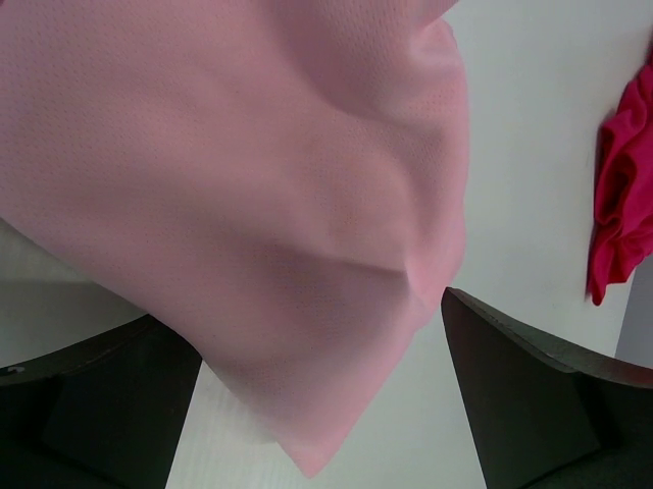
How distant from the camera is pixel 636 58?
0.448 metres

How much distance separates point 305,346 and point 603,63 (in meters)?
0.426

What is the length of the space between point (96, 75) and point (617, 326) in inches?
26.97

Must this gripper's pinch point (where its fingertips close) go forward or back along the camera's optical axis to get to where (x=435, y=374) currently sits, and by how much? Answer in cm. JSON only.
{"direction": "forward", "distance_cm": 12.1}

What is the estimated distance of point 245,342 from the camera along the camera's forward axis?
0.141 m

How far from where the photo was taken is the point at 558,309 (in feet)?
1.321

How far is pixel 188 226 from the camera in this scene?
0.132m

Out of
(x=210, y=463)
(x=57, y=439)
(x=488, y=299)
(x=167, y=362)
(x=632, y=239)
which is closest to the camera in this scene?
(x=57, y=439)

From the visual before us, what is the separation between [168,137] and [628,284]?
0.679m

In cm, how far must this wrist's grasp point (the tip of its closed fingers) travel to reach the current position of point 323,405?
4.3

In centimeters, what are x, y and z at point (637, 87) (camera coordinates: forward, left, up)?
(44.3, -34.6, 18.3)

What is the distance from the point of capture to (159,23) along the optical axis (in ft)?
0.396

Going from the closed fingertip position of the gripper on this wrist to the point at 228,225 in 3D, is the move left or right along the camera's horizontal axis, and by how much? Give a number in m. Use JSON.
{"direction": "left", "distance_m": 0.033}

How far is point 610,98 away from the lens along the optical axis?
1.356 feet

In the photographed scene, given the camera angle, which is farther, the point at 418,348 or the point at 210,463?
the point at 418,348

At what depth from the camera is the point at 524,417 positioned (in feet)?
0.290

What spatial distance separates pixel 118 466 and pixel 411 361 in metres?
0.191

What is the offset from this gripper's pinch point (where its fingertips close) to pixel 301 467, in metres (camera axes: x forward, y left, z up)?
(0.011, 0.009, -0.070)

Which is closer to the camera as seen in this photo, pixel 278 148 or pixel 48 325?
pixel 48 325

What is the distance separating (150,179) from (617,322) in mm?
658

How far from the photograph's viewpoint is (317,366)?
0.151m

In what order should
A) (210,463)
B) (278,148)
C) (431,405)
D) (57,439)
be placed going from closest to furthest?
(57,439), (278,148), (210,463), (431,405)

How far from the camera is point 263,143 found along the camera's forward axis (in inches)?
5.68

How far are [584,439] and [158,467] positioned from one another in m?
0.102

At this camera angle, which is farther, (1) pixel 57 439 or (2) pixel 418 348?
(2) pixel 418 348

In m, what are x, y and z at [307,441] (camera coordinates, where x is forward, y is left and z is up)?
(0.155, 0.008, -0.074)

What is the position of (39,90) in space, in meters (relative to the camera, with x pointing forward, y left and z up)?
(0.106, 0.078, 0.043)
